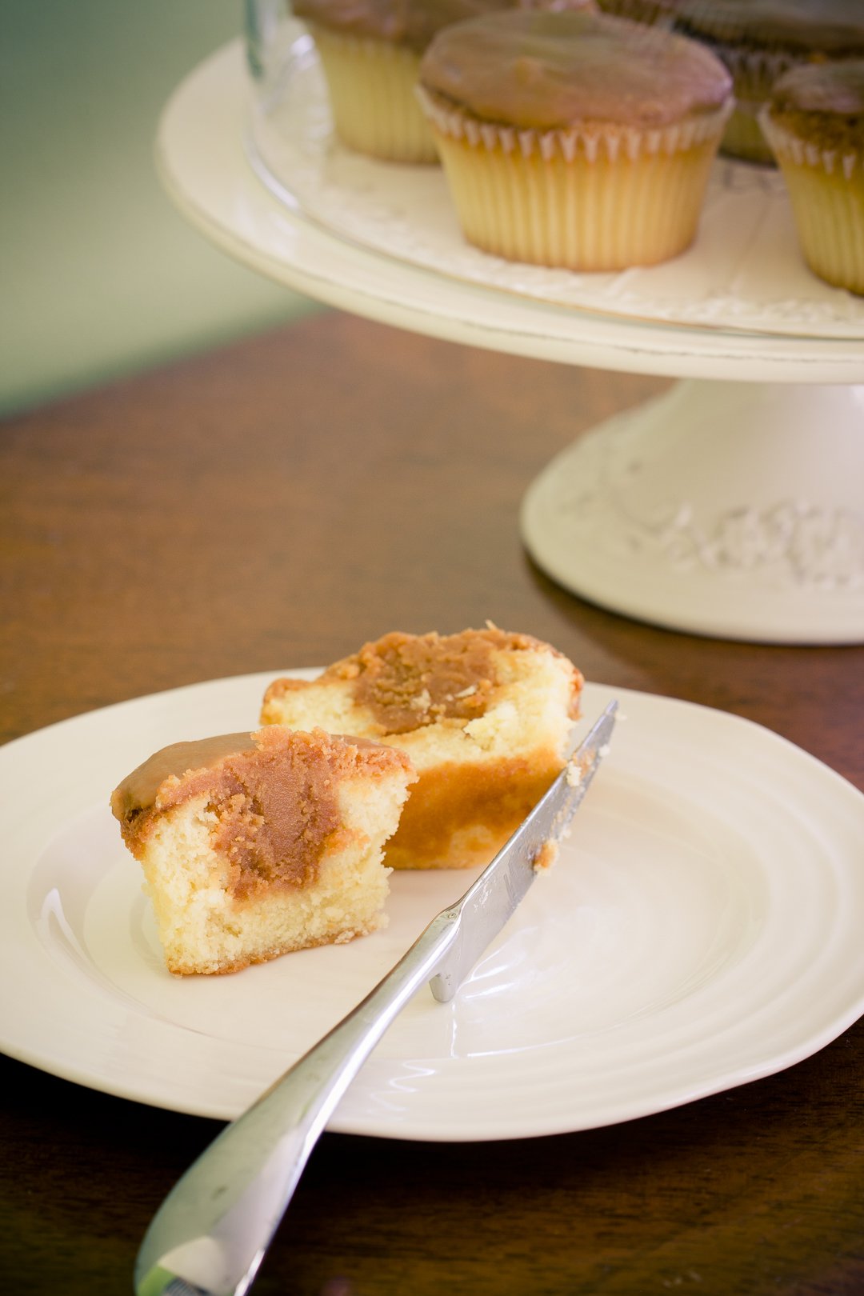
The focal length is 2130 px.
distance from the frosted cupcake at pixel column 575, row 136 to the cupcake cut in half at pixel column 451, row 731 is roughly 0.155 m
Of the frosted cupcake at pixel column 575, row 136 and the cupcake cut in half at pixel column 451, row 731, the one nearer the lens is the cupcake cut in half.
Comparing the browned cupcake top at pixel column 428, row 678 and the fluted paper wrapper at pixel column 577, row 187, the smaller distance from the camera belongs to the browned cupcake top.
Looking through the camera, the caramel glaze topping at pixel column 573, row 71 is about 0.488 m away.
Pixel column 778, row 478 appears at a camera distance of 0.531 m.
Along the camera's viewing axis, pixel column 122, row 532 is 0.574 m out.
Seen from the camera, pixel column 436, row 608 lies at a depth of 0.536 m.
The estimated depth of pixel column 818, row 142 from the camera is 0.477 m.
